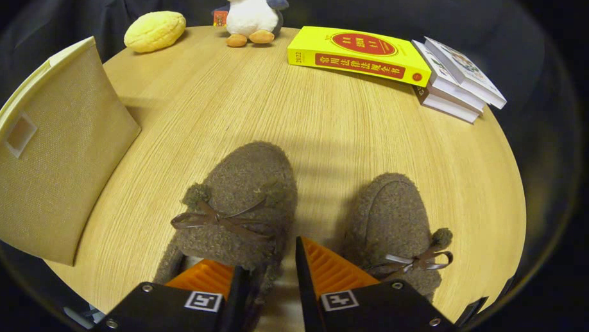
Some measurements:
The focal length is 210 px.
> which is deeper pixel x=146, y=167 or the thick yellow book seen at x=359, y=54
The thick yellow book seen at x=359, y=54
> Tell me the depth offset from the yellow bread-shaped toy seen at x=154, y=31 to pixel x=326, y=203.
-9.7 centimetres
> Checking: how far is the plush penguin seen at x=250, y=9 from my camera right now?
32.3 centimetres
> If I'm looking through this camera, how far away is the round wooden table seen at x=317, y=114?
28.5 centimetres
